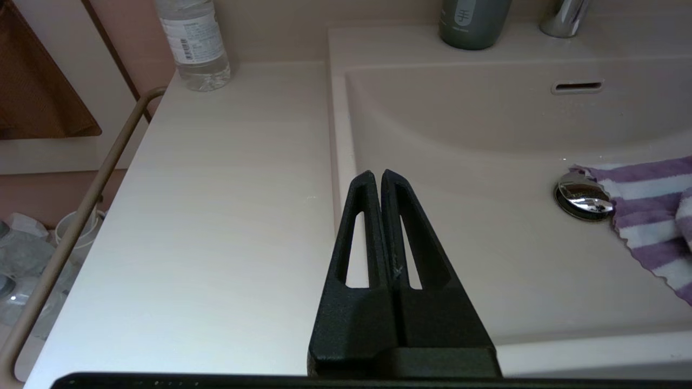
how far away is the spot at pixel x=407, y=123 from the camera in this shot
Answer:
17.6 in.
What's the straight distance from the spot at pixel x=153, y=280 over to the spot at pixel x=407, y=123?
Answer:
13.0 in.
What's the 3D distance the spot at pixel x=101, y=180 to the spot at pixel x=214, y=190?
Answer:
5.5 in.
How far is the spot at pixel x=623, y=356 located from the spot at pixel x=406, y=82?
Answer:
13.0 in.
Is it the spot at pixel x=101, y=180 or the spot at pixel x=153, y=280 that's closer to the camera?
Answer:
The spot at pixel x=153, y=280.
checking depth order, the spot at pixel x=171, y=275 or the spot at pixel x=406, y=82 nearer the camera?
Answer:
The spot at pixel x=171, y=275.
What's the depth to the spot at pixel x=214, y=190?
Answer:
13.7 in.
